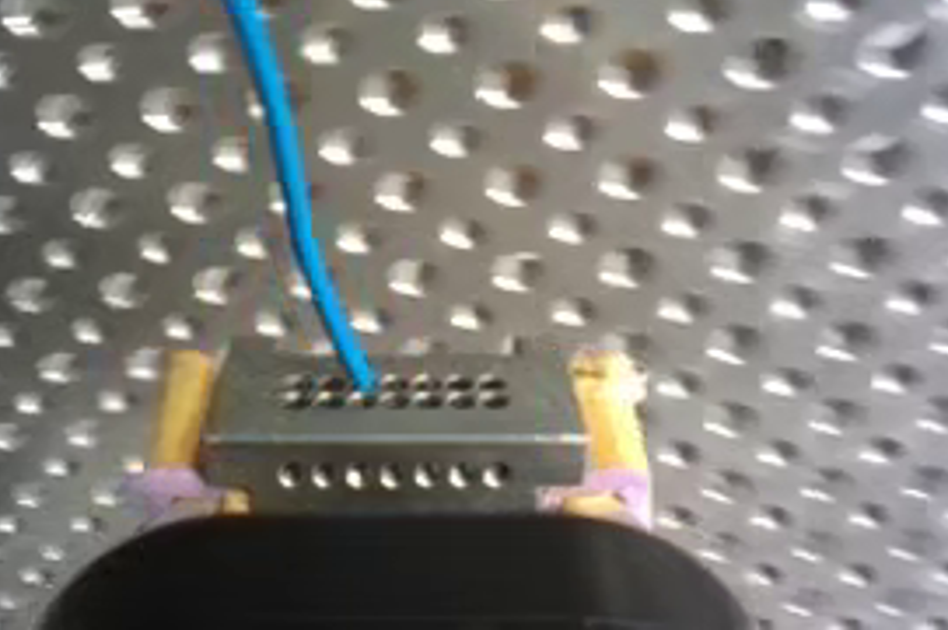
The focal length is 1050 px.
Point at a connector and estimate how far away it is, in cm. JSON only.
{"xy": [390, 460], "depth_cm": 11.4}
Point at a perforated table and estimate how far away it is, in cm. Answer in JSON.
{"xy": [778, 141], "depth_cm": 17.7}
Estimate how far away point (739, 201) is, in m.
0.184
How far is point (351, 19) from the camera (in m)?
0.173
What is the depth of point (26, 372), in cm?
23.0
